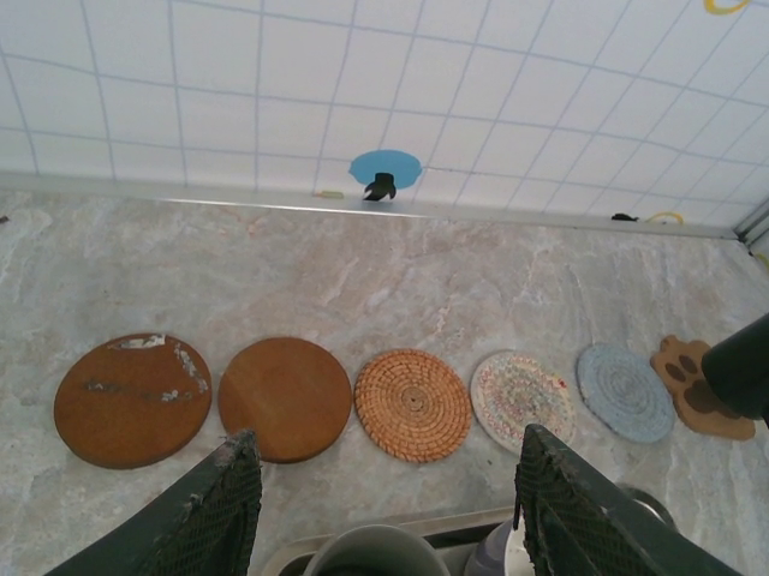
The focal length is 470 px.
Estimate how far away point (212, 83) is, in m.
0.46
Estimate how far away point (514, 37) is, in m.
0.47
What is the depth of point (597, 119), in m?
0.57
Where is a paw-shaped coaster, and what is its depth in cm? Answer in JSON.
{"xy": [687, 387], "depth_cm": 50.3}
